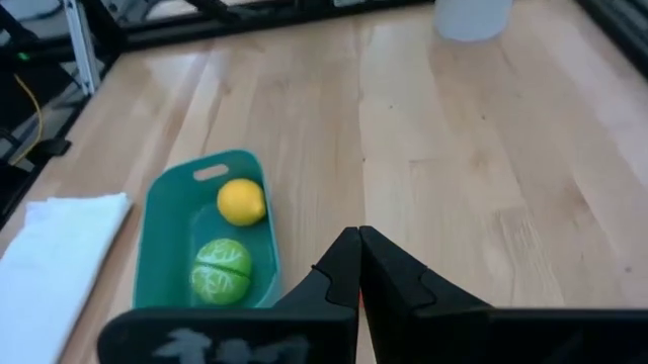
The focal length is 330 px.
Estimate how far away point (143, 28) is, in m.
0.578
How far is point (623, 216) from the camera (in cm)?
26.3
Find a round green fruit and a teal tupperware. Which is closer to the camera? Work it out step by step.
Round green fruit: at (221, 271), depth ~ 25.0 cm
Teal tupperware: at (185, 222), depth ~ 32.2 cm
Compare the depths: 25.0 < 32.2
Closer to the camera: round green fruit
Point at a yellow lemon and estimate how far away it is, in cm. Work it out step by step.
Pixel: (239, 200)
Endpoints: (217, 202), (264, 202)
Span in the image = 264 - 217 = 47 px
Physical span ~ 4.4 cm
Depth = focal length * physical span / span in the image = 330 * 4.4 / 47 = 30.9 cm
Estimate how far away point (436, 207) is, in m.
0.298
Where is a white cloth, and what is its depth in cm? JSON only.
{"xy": [51, 263], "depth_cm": 32.5}
